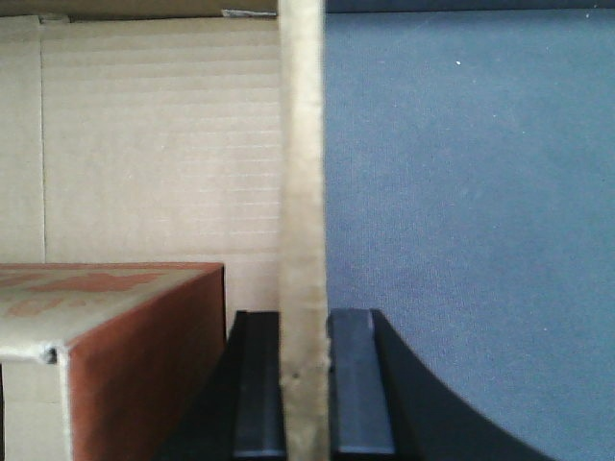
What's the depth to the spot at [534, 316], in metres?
0.474 m
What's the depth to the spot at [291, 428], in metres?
0.078 m
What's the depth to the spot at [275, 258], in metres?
0.276 m
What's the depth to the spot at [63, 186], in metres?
0.267 m
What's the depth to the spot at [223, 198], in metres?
0.267 m
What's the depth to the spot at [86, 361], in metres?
0.111 m
